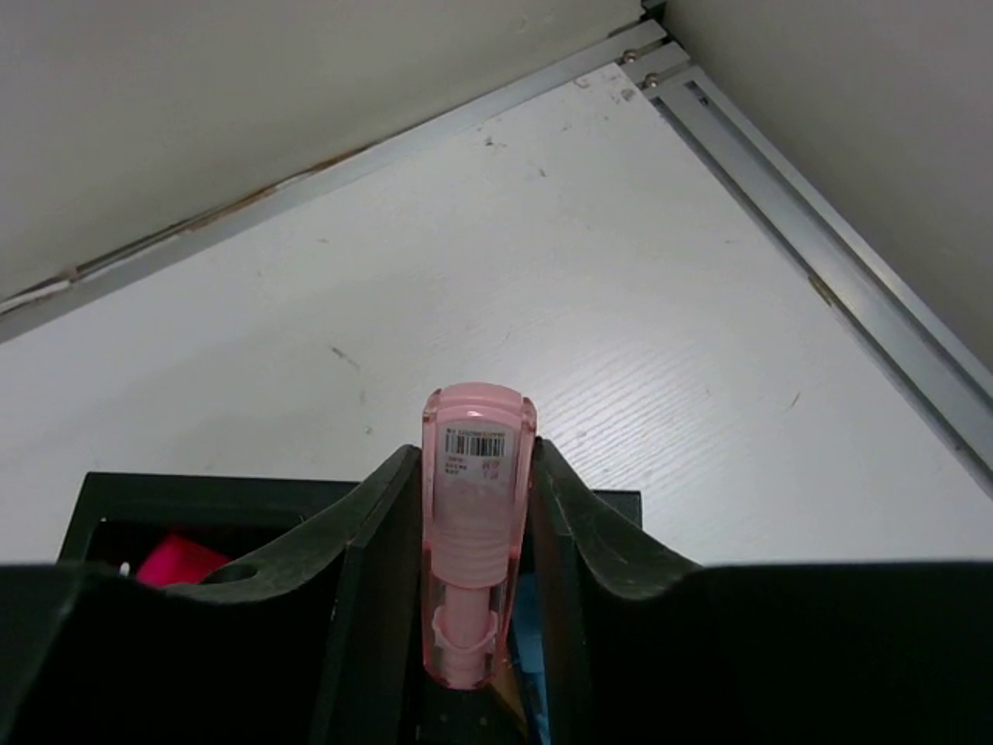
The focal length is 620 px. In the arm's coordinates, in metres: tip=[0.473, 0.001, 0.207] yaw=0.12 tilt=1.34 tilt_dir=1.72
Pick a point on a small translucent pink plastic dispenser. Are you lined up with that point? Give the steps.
Small translucent pink plastic dispenser: pixel (481, 426)
Going straight down, the gripper lands at: (478, 456)
Offset right in the image ≈ 0.003 m
Offset up in the image ≈ 0.002 m
Image right, in the arm's axes = (cos(yaw), sin(yaw)) = (cos(0.12), sin(0.12)) = (0.993, 0.120)
Image up, in the arm's axes = (-sin(yaw), cos(yaw)) = (-0.120, 0.993)
Move = offset right · image right + offset up · image up = 0.003 · (0.993, 0.120) + 0.002 · (-0.120, 0.993) = (0.003, 0.002) m
Goal = tip + move = (0.473, 0.001) + (0.003, 0.002) = (0.476, 0.003) m
Length of the move = √(0.003² + 0.002²) = 0.004 m
Lined up (within 0.02 m)? 0.004 < 0.02, so yes
